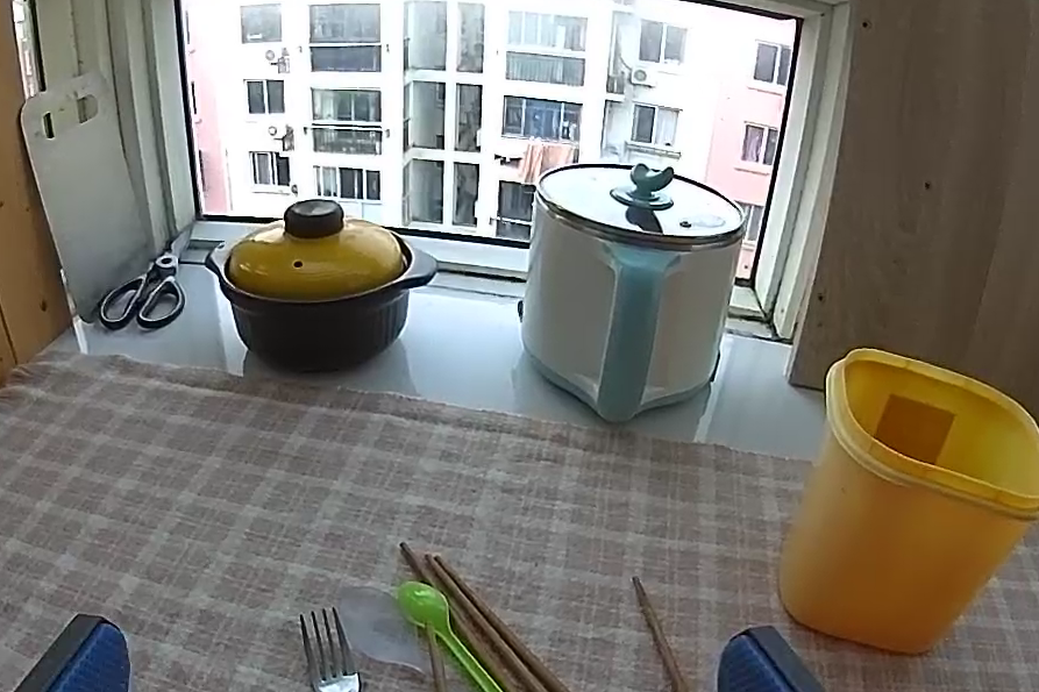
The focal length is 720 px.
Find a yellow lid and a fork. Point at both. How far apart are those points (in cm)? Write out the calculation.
Yellow lid: at (312, 254), depth ≈ 55.1 cm
Fork: at (332, 668), depth ≈ 36.4 cm
Difference across the image ≈ 26.6 cm
Depth difference = 55.1 − 36.4 = 18.7 cm
Straight-line distance = √(difference across the image² + depth difference²) = √(26.6² + 18.7²) = 32.5 cm
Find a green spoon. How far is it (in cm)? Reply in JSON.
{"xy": [422, 605], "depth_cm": 39.0}
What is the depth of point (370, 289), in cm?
54.9
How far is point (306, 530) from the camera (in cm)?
44.6
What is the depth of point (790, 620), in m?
0.382
